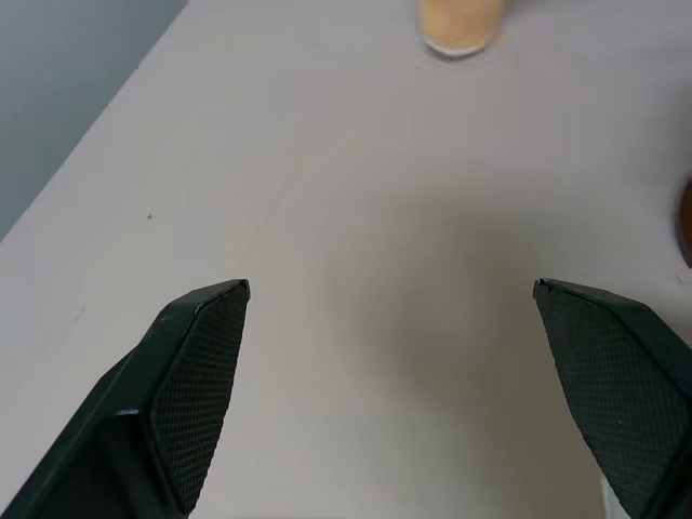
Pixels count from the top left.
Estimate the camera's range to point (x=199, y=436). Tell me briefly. Along the camera's viewing axis, point (x=199, y=436) is 2.8 in out.
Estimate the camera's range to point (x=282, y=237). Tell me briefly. Along the camera's viewing axis, point (x=282, y=237) is 13.0 in out.
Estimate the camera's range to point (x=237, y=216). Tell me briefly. Along the camera's viewing axis, point (x=237, y=216) is 14.4 in out.
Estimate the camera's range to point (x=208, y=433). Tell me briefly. Along the camera's viewing axis, point (x=208, y=433) is 3.0 in out.
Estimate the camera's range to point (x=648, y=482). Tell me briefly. Along the camera's viewing axis, point (x=648, y=482) is 2.5 in out.
